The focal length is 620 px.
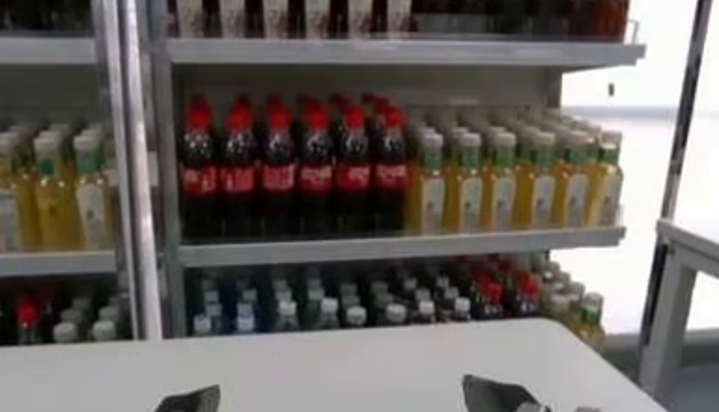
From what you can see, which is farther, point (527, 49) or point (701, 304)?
point (701, 304)

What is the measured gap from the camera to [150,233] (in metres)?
0.985

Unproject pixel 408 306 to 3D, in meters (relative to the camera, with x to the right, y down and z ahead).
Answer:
(0.098, 0.208, 1.264)

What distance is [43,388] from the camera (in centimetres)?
49.9

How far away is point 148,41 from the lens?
988 mm

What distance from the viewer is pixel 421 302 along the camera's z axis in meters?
1.237

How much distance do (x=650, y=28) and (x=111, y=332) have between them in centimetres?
161.1

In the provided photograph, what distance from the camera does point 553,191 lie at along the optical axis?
4.087 feet

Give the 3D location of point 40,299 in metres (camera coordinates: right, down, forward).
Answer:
(-0.626, 0.182, 1.167)

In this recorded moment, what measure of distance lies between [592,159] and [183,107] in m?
0.849

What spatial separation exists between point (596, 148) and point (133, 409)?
3.466 ft

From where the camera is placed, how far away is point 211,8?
3.618ft

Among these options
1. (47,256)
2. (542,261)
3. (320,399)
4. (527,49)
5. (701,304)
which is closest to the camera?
(320,399)

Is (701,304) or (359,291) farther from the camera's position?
(701,304)

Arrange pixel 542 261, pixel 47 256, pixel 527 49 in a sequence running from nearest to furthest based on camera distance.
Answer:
pixel 47 256 < pixel 527 49 < pixel 542 261

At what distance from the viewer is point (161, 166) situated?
1.091 metres

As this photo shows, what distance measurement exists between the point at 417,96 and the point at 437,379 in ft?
3.473

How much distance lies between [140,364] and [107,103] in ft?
1.794

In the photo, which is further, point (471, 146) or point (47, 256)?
point (471, 146)

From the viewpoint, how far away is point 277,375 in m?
0.540

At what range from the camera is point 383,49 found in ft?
3.703

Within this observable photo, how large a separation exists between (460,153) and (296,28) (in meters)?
0.379

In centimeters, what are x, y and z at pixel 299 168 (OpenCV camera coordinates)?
(-11.2, -6.7, 115.5)
